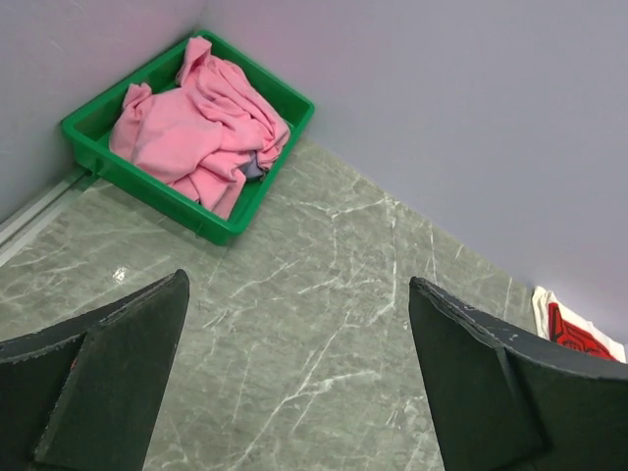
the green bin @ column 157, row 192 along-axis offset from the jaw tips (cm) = 25.9
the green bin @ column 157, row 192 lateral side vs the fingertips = left
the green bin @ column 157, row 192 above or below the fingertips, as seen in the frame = above
